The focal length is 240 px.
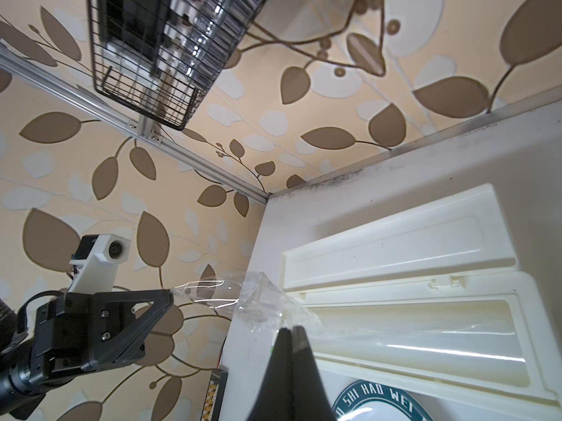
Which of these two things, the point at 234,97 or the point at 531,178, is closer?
the point at 531,178

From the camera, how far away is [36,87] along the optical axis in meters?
0.594

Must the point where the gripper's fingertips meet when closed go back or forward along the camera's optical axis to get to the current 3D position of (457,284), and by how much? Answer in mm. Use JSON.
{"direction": "forward", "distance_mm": 118}

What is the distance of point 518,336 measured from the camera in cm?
17.2

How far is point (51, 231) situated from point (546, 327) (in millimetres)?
854

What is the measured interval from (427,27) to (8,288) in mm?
901

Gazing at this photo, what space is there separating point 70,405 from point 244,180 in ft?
2.227

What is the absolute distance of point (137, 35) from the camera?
18.7 cm

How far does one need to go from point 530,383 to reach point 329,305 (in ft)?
0.644

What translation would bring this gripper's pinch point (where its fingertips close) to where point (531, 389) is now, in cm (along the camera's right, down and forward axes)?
(16.8, 6.4, 6.2)

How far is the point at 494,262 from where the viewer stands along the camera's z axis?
20.3 cm

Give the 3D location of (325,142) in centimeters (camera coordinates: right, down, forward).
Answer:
(9.5, -13.5, 49.9)

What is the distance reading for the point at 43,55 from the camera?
51.3cm

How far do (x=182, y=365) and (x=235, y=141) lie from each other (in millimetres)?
615

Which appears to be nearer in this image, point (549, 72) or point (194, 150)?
point (549, 72)

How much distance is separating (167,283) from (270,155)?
0.459m

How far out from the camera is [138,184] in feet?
2.273

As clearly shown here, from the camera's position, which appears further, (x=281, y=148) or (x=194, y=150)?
(x=194, y=150)

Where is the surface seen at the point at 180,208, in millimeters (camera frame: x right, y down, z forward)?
(-314, -8, 745)

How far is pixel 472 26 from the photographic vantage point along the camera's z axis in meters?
0.265

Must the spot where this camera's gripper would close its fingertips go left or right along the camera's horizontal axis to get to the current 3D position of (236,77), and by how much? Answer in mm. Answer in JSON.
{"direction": "left", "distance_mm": 81}

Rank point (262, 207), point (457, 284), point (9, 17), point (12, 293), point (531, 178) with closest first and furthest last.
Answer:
point (457, 284) < point (531, 178) < point (9, 17) < point (12, 293) < point (262, 207)

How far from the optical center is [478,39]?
27.3 cm

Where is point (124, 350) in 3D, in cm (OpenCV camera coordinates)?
(-17.4, 14.5, 26.9)

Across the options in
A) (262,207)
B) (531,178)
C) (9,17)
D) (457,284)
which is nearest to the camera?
(457,284)

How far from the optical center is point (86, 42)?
44.5cm

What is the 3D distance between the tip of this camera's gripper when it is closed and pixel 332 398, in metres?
0.337
